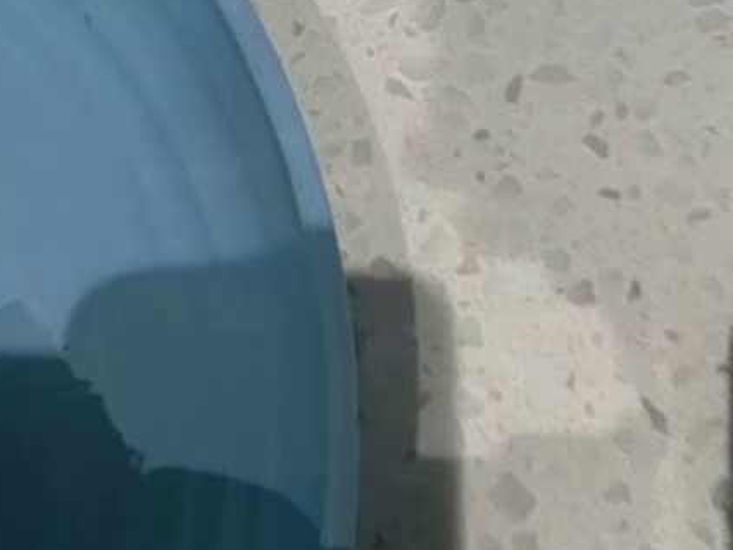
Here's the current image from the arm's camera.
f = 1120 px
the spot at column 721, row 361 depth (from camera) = 0.136 meters.
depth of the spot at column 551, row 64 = 0.147 meters.
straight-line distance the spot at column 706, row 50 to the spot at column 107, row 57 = 0.075 meters.
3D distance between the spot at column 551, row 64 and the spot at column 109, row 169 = 0.057 meters.
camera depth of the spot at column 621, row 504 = 0.132 meters.
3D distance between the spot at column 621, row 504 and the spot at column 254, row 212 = 0.055 meters.
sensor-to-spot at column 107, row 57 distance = 0.141 meters.
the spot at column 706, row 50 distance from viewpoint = 0.147 meters.
